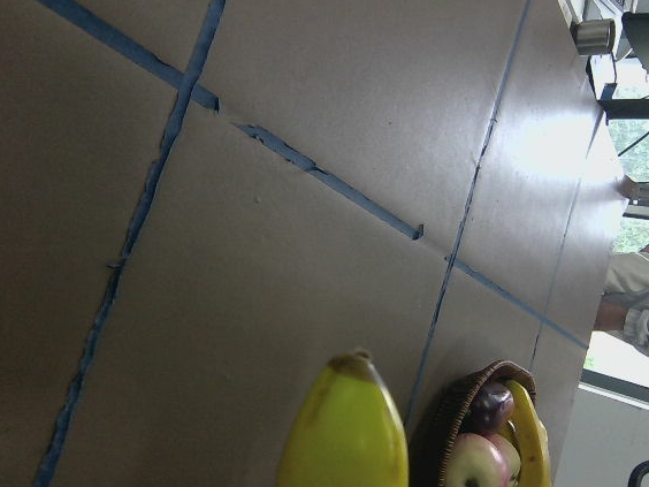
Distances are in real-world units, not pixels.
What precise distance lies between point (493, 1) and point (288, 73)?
0.338 metres

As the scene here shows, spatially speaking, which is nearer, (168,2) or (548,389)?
(168,2)

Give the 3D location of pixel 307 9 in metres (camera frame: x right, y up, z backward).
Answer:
(-0.012, 0.164, -0.374)

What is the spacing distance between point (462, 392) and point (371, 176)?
11.97 inches

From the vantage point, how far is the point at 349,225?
1.487ft

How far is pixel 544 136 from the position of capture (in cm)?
78.4

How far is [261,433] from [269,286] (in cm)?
11.7

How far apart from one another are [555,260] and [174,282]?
2.544ft

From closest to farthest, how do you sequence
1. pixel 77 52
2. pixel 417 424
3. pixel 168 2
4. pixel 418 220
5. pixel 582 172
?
1. pixel 77 52
2. pixel 168 2
3. pixel 418 220
4. pixel 417 424
5. pixel 582 172

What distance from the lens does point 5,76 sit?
0.776ft

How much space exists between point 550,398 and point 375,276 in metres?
0.738

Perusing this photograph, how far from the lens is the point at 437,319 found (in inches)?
24.07

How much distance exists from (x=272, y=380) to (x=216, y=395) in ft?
0.178

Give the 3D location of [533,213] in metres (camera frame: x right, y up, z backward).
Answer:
(0.310, 0.045, -0.799)

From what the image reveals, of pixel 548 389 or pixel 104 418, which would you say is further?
pixel 548 389

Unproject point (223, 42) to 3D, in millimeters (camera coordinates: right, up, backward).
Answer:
(-61, 122, -324)

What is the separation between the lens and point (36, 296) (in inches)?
10.37

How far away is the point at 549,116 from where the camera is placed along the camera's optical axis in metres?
0.788

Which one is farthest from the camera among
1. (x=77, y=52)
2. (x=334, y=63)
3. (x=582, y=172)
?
(x=582, y=172)

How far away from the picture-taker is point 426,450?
0.614 m

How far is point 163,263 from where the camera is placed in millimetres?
318

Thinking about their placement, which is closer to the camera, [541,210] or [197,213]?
[197,213]

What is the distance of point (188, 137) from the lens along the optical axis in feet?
1.035
